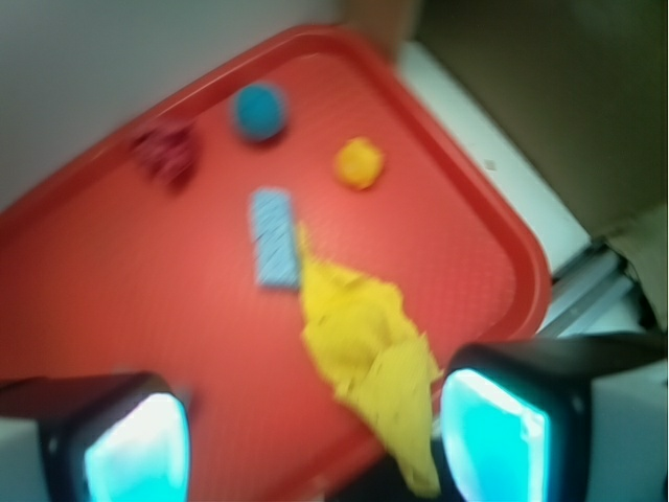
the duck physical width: 3 cm
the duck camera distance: 25 cm
